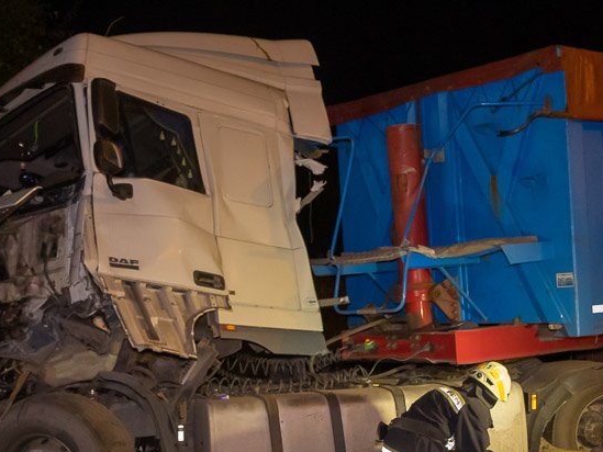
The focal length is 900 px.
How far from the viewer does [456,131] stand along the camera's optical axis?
21.1 ft

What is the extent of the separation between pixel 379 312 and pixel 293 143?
147 centimetres

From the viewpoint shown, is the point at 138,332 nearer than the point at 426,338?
Yes

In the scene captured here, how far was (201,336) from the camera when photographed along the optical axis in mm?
5228

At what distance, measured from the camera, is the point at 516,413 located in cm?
576

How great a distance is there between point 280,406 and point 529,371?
6.29 feet

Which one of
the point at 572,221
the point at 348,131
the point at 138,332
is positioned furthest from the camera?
the point at 348,131

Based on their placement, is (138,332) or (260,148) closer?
(138,332)

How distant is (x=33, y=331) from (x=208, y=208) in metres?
1.23

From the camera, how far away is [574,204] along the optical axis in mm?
5811

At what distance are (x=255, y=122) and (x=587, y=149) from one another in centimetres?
218

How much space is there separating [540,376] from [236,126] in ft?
8.72

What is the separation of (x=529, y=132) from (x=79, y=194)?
2940 mm

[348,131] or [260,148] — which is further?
[348,131]

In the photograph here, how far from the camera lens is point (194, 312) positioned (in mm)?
5077

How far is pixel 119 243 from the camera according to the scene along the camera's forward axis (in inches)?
194

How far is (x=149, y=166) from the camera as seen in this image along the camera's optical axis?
529cm

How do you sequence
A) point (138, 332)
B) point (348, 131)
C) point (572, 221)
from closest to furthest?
1. point (138, 332)
2. point (572, 221)
3. point (348, 131)

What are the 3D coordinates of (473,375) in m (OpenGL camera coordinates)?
(1.08, -0.94, -5.57)

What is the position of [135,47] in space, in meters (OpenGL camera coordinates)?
(-0.97, 1.04, -5.40)

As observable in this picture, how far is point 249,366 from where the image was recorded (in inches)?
239

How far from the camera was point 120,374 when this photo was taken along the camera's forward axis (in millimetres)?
5150

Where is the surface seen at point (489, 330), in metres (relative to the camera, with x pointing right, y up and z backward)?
(1.25, -0.70, -5.92)
